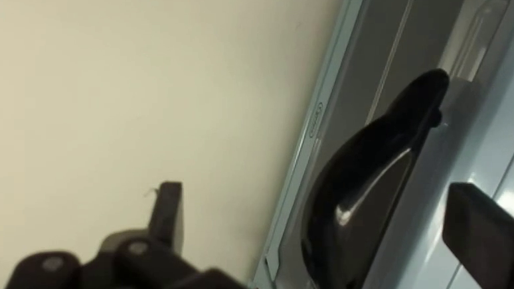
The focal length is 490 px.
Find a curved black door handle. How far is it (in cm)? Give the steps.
Position in the image: (358, 185)
Opposite edges: (315, 283), (408, 84)
Apparent size = sqrt((408 - 315)^2 + (283 - 84)^2) = 220 px
Actual size: about 9.9 cm
Depth = focal length * actual size / apparent size = 490 * 9.9 / 220 = 22.1 cm
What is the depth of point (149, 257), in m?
0.11
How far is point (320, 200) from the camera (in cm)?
21.4
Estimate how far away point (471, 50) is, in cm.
24.2
